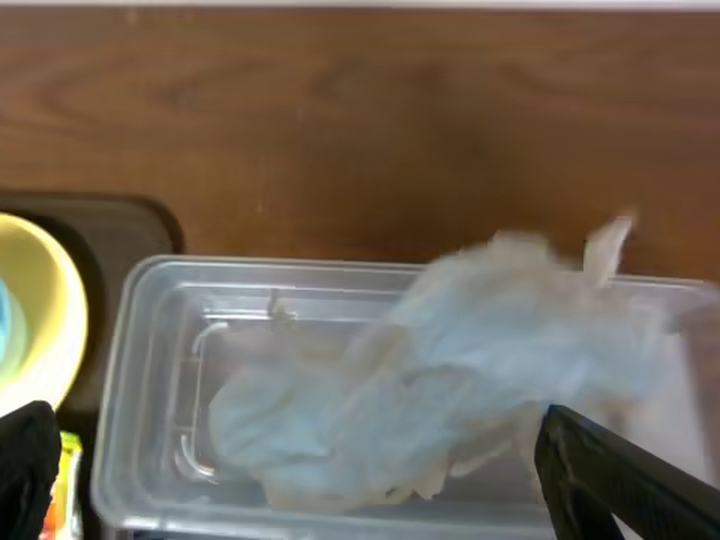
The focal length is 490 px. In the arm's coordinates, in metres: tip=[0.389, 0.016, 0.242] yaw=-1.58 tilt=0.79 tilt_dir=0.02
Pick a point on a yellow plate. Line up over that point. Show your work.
Yellow plate: pixel (0, 237)
Spot straight below the gripper: (303, 450)
Offset right in the image ≈ -0.233 m
Offset up in the image ≈ 0.151 m
Image right, in the arm's axes = (cos(yaw), sin(yaw)) = (cos(-1.58), sin(-1.58)) = (-0.009, -1.000)
Image up, in the arm's axes = (-sin(yaw), cos(yaw)) = (1.000, -0.009)
Move = offset right × image right + offset up × image up = -0.233 × (-0.009, -1.000) + 0.151 × (1.000, -0.009) = (0.153, 0.232) m
Target = tip + move = (0.389, 0.016) + (0.153, 0.232) = (0.542, 0.248) m
Distance to move = √(0.153² + 0.232²) = 0.278 m
Lined up already (within 0.02 m)? 0.278 ≥ 0.02, so no
